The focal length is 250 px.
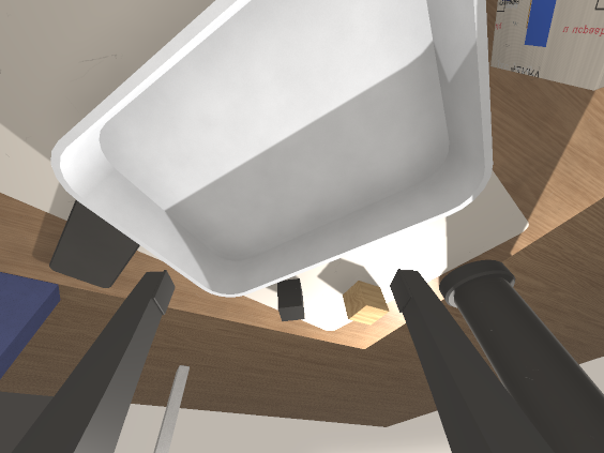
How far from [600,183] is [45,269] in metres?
0.655

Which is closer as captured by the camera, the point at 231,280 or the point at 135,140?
the point at 135,140

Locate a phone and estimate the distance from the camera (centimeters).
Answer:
(91,248), 26.9 centimeters

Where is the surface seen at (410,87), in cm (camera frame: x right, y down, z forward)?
(8.3, -10.8, 19.6)

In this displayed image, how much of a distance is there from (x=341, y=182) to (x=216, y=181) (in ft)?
0.401

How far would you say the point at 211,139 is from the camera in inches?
8.14

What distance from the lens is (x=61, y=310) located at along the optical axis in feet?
5.714

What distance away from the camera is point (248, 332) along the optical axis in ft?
7.078

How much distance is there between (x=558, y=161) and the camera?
259mm

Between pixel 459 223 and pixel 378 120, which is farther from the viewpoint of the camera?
pixel 459 223

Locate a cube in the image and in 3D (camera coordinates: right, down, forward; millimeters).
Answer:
(364,303), at (80, 101, 334)

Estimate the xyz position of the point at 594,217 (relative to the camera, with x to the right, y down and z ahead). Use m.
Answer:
(1.666, -0.052, 1.540)

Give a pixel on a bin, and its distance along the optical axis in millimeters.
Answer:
(295, 123), 205 millimeters

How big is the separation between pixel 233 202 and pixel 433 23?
0.210m

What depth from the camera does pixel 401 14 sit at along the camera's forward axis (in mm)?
166

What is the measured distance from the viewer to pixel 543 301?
7.012ft

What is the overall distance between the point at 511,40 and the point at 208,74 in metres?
0.207

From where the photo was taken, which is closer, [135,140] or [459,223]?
[135,140]

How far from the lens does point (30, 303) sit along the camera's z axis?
1.406m

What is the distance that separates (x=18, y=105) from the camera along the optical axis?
0.177 meters

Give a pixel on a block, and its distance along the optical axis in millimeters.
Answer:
(290, 300), 323 millimeters
